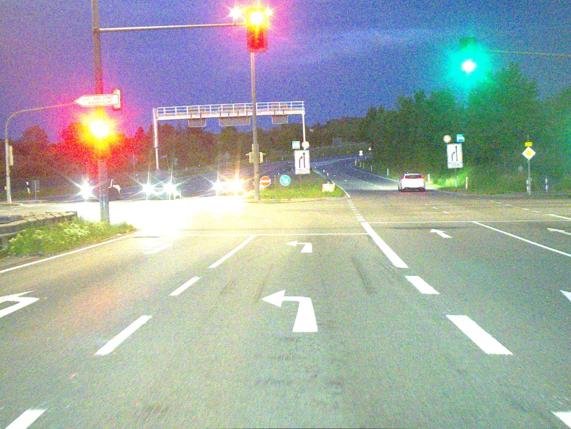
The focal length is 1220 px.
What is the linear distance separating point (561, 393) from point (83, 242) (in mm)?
22055

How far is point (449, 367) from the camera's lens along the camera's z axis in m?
10.5

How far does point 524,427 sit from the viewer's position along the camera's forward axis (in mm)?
7736

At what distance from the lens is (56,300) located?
16.2m

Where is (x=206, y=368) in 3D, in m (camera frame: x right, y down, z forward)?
(-0.67, 1.29, 10.37)

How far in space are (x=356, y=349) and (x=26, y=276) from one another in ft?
34.1

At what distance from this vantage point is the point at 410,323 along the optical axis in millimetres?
13588

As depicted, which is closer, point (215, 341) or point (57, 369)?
point (57, 369)

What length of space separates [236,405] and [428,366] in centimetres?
238

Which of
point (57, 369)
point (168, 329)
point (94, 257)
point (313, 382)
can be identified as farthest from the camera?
point (94, 257)

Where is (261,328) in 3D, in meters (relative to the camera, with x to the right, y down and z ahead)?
(-0.25, 1.21, 13.10)

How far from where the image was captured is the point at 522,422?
26.1ft

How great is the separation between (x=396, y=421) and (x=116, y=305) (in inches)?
324

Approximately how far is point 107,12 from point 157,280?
20.1 metres

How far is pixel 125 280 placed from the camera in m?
19.6

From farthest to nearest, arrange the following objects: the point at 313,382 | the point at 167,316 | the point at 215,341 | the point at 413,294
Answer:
the point at 413,294
the point at 167,316
the point at 215,341
the point at 313,382

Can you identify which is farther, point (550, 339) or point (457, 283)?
point (457, 283)

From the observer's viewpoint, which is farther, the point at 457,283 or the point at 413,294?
the point at 457,283

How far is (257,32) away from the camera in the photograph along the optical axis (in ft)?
125

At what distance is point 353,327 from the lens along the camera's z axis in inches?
515

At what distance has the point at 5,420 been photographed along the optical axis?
7.89 metres

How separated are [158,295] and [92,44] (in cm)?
2246

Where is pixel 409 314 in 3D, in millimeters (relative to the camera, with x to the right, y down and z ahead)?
(1471, 1185, 14539)
